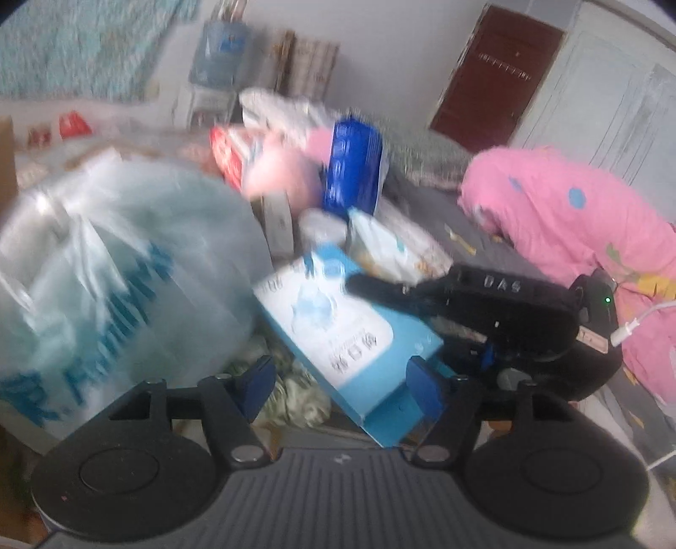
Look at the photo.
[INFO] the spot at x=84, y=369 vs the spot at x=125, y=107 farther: The spot at x=125, y=107.
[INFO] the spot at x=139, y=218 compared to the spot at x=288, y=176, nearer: The spot at x=139, y=218.
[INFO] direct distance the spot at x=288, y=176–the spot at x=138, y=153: 30.5 centimeters.
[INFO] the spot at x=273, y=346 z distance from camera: 20.9 centimeters.
